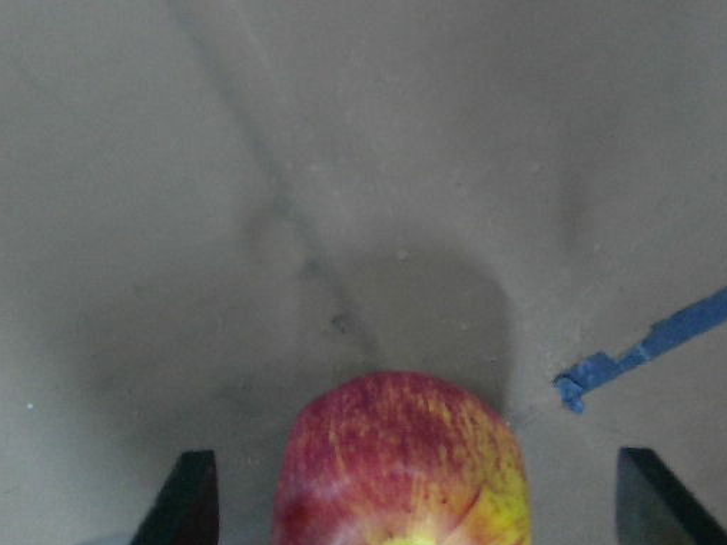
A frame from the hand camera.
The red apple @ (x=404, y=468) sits 1.3 cm from the gripper's fingertips.
